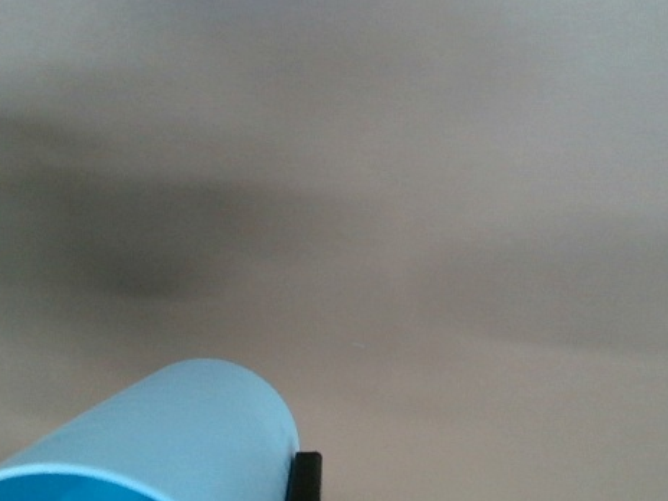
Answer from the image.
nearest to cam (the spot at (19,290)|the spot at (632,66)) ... spot at (632,66)
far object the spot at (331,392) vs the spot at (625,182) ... spot at (331,392)
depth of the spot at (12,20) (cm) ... 27
